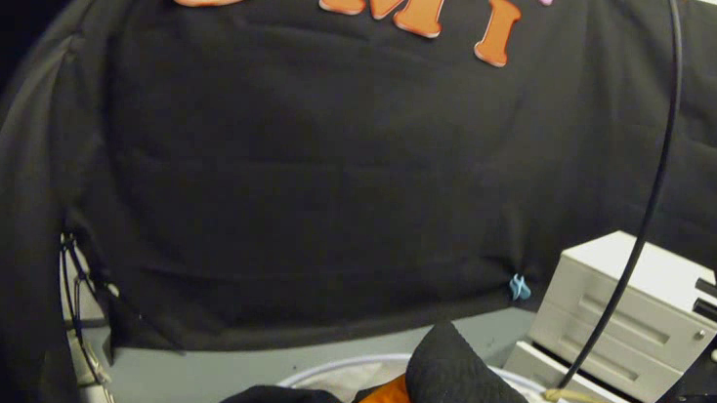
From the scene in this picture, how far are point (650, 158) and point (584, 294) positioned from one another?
0.90 m

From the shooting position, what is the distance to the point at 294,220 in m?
0.79

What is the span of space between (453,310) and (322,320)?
19.91 inches

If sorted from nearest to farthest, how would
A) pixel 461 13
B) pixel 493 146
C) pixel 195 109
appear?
pixel 195 109 → pixel 461 13 → pixel 493 146

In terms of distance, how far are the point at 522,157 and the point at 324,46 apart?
0.78 metres

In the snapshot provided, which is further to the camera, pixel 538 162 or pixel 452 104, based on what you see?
pixel 538 162

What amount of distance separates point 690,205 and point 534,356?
2.607 feet

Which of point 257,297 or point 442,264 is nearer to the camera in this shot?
point 257,297

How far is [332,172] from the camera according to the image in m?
0.79

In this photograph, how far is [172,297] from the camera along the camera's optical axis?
769mm

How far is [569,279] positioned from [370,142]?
590 millimetres

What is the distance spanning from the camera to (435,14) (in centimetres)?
70.2

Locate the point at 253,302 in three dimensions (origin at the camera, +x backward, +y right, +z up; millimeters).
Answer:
(-824, -316, -312)

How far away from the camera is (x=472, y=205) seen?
97.3 centimetres

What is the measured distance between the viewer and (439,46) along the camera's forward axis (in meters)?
0.75

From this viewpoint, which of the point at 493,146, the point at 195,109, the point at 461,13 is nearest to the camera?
the point at 195,109

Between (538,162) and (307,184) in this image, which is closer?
(307,184)

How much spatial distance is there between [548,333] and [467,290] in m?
0.57

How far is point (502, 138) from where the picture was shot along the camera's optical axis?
930 millimetres

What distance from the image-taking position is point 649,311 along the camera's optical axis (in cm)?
31.4

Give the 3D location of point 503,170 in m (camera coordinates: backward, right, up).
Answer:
(-0.974, 0.485, 0.130)

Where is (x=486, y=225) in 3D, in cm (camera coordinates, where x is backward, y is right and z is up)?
(-102.7, 44.9, -9.5)

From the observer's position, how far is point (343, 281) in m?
0.90
